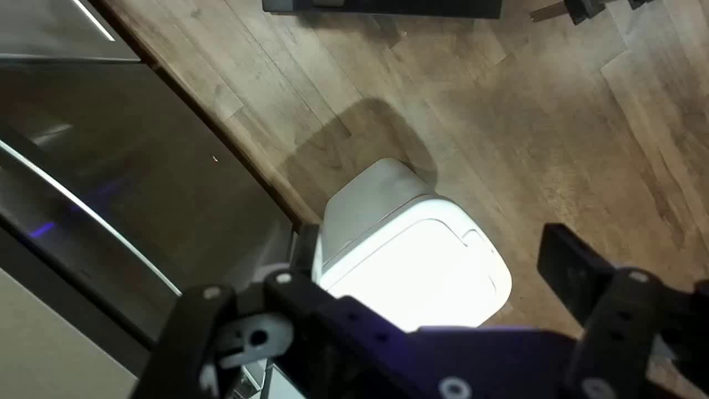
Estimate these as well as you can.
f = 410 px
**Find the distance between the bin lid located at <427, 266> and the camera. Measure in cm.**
Around 80.8 centimetres.

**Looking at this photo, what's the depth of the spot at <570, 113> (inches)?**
Around 53.3 inches.

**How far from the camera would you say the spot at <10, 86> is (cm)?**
Around 57.6 centimetres.

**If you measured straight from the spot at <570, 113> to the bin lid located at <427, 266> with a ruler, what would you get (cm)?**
Around 89.6 centimetres.

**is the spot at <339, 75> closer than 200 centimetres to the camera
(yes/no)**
Yes.

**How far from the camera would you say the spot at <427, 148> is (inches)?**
Around 53.4 inches.

